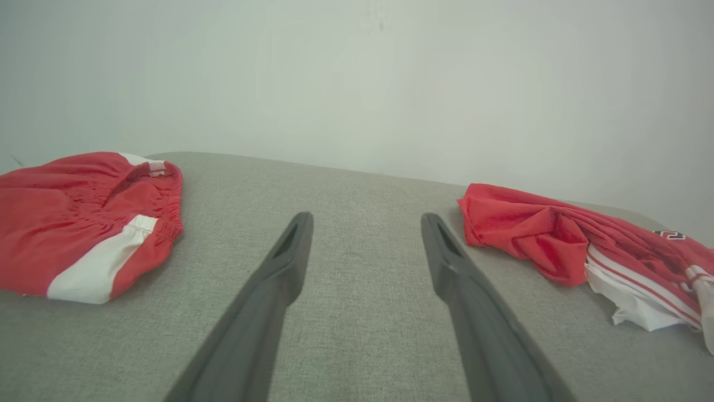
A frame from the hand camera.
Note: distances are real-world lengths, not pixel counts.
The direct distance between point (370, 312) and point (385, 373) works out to 0.049 m.
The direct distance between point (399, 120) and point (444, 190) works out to 0.251 m.
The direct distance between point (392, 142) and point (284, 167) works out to 0.306 m.
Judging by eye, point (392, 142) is 0.658 m from the camera.
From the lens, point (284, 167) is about 0.456 m away.
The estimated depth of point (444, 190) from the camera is 0.463 m.
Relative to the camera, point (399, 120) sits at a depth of 0.633 m.
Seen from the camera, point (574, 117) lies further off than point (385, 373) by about 0.446 m.
